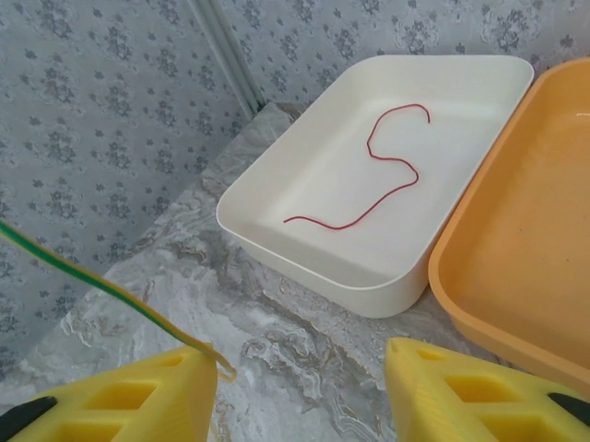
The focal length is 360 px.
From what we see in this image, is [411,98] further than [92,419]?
Yes

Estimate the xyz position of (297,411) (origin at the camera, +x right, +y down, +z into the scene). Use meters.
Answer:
(0.001, 0.171, 0.323)

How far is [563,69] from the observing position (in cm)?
39.0

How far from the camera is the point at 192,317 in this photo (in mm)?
436

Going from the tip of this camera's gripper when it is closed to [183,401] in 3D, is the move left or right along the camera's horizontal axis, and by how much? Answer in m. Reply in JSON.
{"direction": "left", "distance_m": 0.023}

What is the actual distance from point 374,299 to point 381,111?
36.4cm

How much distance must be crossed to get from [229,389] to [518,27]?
52.1cm

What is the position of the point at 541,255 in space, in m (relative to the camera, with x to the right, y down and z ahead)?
(0.229, 0.032, 0.332)

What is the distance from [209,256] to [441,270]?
1.027 feet

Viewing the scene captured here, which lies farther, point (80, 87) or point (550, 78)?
point (80, 87)

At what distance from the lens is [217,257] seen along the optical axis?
0.491 metres

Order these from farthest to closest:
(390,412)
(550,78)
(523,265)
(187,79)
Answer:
1. (187,79)
2. (550,78)
3. (523,265)
4. (390,412)

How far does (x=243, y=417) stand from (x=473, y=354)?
0.702 feet

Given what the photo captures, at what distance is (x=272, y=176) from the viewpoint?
19.29 inches

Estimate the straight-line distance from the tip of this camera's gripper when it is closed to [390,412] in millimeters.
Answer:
249

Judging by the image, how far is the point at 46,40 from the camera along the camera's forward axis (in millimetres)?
486

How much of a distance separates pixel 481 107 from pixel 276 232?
325 mm

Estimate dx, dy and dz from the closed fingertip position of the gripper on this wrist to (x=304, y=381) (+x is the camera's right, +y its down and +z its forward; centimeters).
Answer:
(0.7, 11.6, 24.5)

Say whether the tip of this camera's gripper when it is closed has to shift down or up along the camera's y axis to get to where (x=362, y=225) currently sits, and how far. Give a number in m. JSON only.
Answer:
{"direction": "up", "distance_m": 0.031}

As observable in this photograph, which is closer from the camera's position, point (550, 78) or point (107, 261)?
point (550, 78)

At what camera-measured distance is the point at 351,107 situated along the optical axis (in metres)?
0.567

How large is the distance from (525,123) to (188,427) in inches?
16.95

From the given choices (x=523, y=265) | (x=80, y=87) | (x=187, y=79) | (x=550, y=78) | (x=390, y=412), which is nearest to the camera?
(x=390, y=412)

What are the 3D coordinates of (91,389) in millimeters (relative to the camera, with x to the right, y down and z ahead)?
(-39, 32, 68)

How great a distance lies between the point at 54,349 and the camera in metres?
0.481

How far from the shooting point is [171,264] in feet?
1.685

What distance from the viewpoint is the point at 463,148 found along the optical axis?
1.499ft
